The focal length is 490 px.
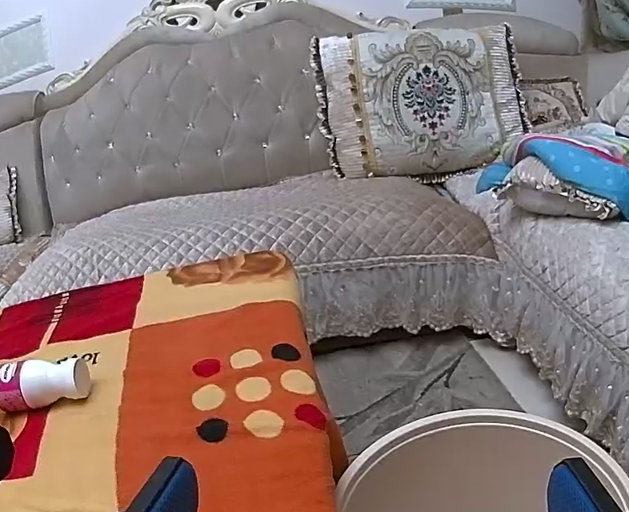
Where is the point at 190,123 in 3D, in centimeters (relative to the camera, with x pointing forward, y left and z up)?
(166.5, 43.7, 47.1)

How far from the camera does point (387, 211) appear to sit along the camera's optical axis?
127.0cm

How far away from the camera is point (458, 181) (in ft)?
5.19

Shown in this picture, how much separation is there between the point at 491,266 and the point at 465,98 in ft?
2.12

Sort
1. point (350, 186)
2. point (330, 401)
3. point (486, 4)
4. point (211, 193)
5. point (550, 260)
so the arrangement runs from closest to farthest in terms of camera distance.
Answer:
point (550, 260)
point (330, 401)
point (350, 186)
point (211, 193)
point (486, 4)

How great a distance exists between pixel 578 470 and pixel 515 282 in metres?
1.15

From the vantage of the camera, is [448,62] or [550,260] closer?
[550,260]

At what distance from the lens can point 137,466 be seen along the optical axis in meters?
0.34

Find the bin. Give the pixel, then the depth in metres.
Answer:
(361, 489), 0.396 metres

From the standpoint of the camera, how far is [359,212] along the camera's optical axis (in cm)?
127.1

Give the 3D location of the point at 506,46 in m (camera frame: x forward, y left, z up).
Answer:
(1.567, -0.655, 0.776)

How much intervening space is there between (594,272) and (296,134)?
1133 mm

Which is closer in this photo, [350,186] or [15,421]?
[15,421]

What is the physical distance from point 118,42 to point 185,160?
0.60 m

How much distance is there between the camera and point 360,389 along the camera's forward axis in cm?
118.2

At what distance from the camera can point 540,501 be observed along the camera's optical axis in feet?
1.38

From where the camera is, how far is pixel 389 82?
1.53 metres

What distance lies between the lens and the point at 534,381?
1.10 meters
